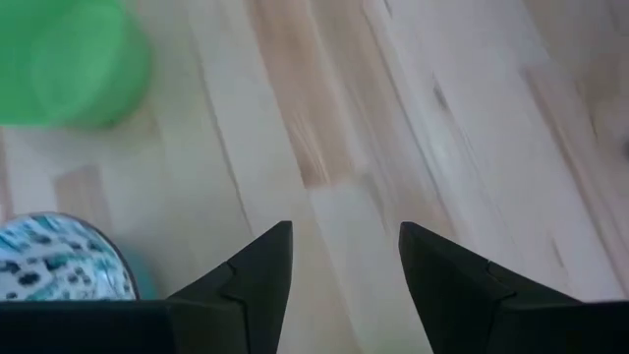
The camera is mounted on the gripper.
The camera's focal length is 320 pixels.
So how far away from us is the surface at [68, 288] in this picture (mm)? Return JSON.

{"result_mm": 208}

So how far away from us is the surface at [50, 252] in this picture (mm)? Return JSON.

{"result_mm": 196}

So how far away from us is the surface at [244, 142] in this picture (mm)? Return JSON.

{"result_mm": 219}

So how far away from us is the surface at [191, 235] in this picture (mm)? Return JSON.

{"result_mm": 215}

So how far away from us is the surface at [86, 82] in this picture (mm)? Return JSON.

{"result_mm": 237}

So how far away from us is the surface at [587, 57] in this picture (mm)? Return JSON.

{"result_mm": 198}

